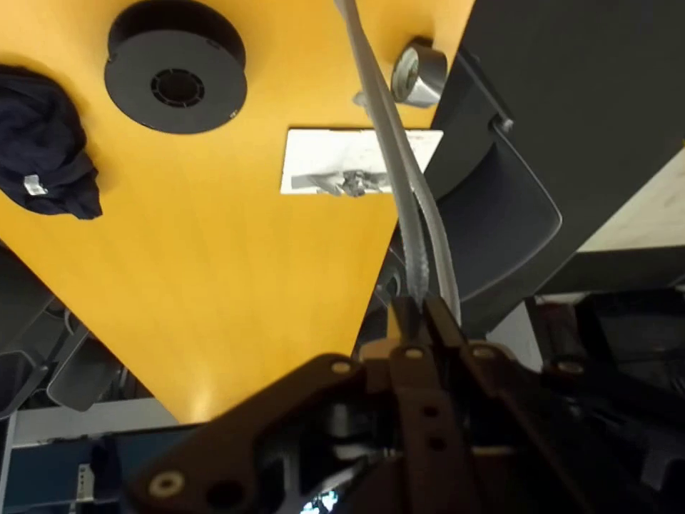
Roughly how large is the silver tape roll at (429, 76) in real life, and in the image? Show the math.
Physical size ~ 9.1 cm
Edge pixels: (412, 105), (427, 45)
Apparent size = sqrt((427 - 412)**2 + (105 - 45)**2) = 62 px
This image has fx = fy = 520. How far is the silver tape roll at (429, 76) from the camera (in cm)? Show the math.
Depth = focal length * physical size / apparent size = 520 * 9.1 / 62 = 76.3 cm
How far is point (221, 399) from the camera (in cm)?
270.6
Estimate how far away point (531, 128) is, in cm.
257.0
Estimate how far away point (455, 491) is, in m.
0.07
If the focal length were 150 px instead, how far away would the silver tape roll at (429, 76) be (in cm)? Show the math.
Depth = focal length * physical size / apparent size = 150 * 9.1 / 62 = 22.0 cm
